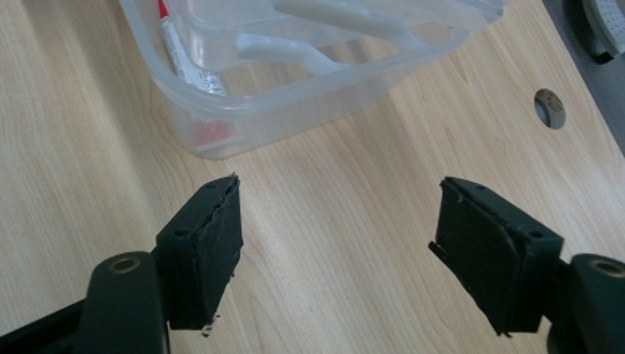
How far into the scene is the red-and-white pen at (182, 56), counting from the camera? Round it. 21 centimetres
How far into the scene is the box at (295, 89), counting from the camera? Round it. 15 centimetres
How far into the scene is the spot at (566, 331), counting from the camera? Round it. 6 centimetres
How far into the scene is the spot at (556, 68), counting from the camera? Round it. 39 centimetres
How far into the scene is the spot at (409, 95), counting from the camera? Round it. 30 centimetres
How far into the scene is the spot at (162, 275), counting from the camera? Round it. 7 centimetres
